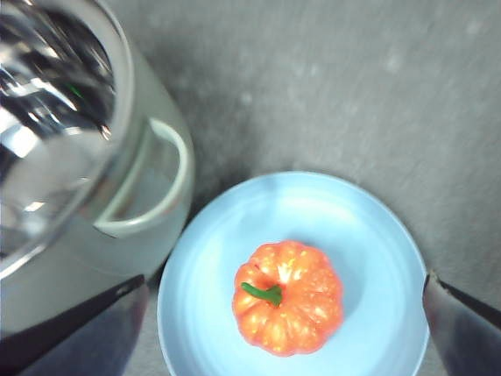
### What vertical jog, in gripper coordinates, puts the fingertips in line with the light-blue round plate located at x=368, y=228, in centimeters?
Move 5.9 centimeters down.

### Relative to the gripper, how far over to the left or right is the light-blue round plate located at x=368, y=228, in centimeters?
Estimate: 6.7 centimeters right.

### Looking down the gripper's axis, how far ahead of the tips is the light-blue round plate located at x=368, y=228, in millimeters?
180 millimeters in the pointing direction.

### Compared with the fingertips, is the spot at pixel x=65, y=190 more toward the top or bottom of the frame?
The spot at pixel x=65, y=190 is closer to the top edge than the fingertips.

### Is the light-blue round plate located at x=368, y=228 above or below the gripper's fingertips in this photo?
In the photo, the light-blue round plate located at x=368, y=228 is above the gripper's fingertips.

